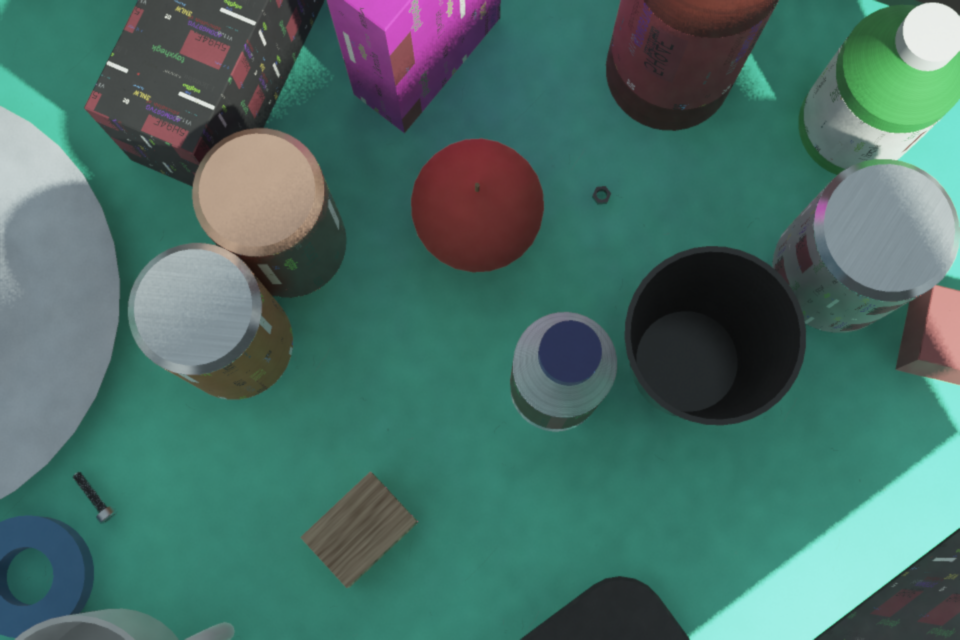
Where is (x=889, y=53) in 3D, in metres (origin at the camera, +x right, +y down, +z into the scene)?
(0.205, -0.134, 0.689)

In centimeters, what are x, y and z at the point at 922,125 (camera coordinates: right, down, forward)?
(22.9, -10.1, 71.3)

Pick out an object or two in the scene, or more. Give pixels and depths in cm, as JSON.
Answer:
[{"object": "can", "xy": [210, 321], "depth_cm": 67.3}, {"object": "cup", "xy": [714, 336], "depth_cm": 79.1}]

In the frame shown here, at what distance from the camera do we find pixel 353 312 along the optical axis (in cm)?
79.8

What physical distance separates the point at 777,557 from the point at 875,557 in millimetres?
55

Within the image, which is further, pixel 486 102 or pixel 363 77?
pixel 486 102

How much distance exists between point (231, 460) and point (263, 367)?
0.078 m

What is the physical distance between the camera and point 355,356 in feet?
2.603

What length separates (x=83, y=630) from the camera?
30.10 inches

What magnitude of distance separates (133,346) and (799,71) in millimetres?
425

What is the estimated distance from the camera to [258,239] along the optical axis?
0.680 meters

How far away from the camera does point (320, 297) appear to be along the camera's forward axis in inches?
31.47

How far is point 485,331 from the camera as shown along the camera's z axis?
796 mm

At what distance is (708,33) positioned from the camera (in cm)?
66.2

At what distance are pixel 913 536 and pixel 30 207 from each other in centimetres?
53.9

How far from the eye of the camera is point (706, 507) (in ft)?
2.555

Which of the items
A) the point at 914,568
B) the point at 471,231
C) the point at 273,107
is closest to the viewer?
the point at 914,568

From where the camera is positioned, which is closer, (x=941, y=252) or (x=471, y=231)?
(x=941, y=252)
